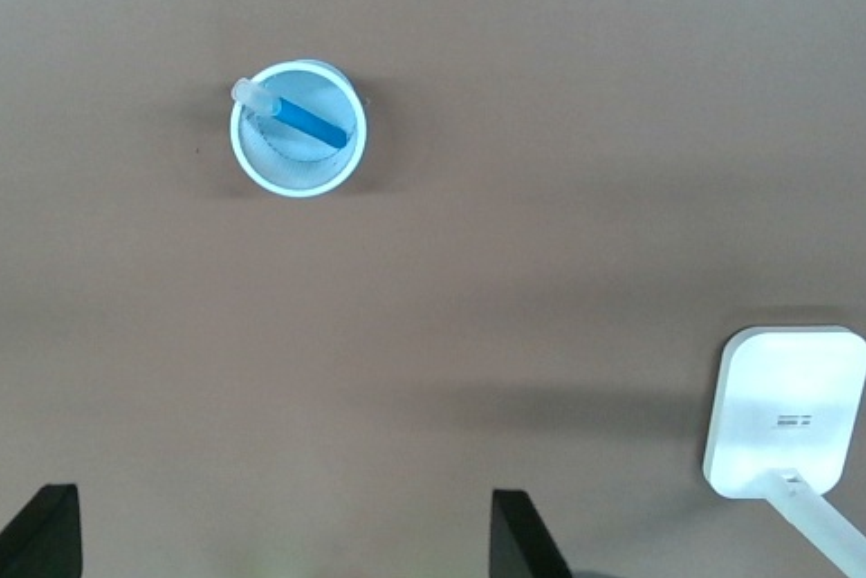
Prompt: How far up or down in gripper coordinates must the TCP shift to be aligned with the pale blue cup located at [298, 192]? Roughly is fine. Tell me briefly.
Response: It's 6 centimeters up in the gripper's frame.

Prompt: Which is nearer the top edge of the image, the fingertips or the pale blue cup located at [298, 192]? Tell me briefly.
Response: The pale blue cup located at [298, 192] is nearer the top of the image than the fingertips.

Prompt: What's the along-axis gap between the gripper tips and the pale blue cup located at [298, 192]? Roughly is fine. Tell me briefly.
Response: 33 centimeters along the approach axis.

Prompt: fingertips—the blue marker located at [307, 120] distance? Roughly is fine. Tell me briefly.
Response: Around 38 centimeters, I'd say.

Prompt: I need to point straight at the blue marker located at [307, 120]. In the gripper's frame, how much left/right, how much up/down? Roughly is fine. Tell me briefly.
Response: Move the gripper 1 centimeter left and 11 centimeters up.

